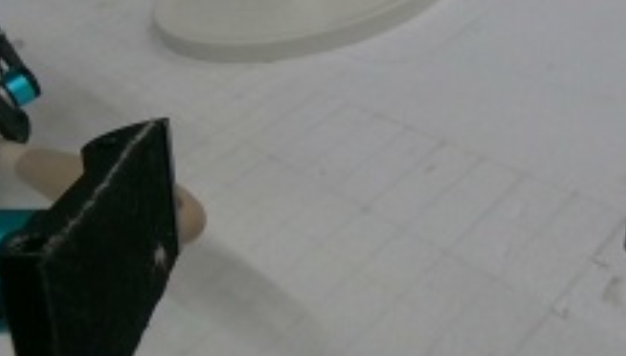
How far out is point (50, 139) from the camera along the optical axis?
0.33m

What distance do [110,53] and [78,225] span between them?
36.1 centimetres

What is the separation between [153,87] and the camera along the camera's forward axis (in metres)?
0.35

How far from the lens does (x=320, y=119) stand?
0.948 feet

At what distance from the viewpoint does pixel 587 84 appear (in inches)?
10.35

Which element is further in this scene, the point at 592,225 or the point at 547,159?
the point at 547,159

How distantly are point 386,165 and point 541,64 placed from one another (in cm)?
9.5

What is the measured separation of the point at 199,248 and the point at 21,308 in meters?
0.17

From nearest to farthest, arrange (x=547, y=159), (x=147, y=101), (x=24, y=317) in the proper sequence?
1. (x=24, y=317)
2. (x=547, y=159)
3. (x=147, y=101)

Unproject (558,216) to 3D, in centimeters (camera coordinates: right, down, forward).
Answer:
(8.3, 1.3, 20.9)

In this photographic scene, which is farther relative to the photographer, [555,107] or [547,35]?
[547,35]

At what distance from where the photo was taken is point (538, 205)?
0.707 ft

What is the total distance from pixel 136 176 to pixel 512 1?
30.3cm

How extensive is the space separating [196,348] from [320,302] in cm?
4.1

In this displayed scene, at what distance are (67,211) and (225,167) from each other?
203 mm

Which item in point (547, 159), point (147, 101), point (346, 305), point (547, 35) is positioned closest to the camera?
point (346, 305)

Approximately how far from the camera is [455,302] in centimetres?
19.2

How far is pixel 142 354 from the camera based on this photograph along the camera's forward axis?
0.20 metres

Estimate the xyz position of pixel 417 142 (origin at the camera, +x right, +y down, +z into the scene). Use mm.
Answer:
(44, -15, 259)

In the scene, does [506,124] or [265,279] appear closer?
[265,279]

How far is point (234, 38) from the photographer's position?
355mm

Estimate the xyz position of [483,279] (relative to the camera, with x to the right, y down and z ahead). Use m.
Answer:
(0.053, 0.032, 0.196)

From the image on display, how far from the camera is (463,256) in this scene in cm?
20.5
